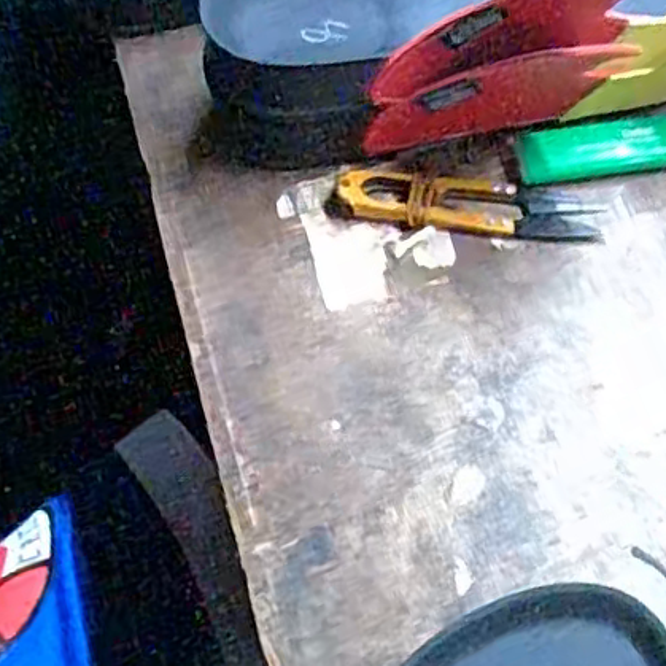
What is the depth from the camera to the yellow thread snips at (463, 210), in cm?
34.1
